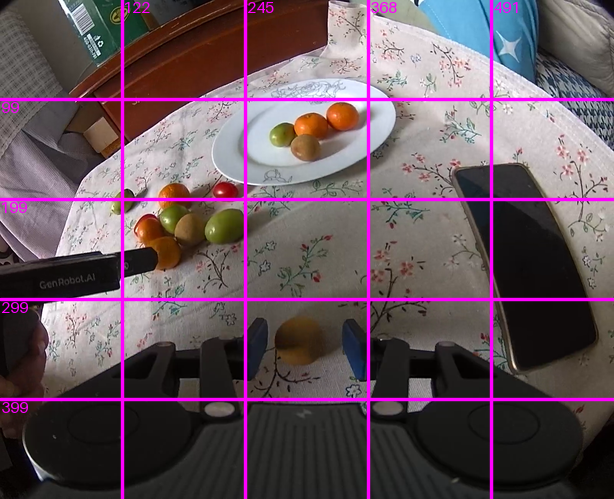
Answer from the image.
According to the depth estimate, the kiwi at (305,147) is 238 mm from the camera.
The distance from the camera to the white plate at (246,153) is 287 mm.
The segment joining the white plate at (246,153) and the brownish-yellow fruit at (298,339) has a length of 214 mm.
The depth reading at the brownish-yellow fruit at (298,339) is 153 mm.
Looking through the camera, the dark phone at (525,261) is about 148 mm away.
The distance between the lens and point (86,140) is 491 mm.
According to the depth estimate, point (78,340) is 228 mm from the camera.
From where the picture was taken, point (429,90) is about 256 mm away.
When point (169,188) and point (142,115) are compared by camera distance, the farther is point (142,115).
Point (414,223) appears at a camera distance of 196 mm.
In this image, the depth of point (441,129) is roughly 237 mm.
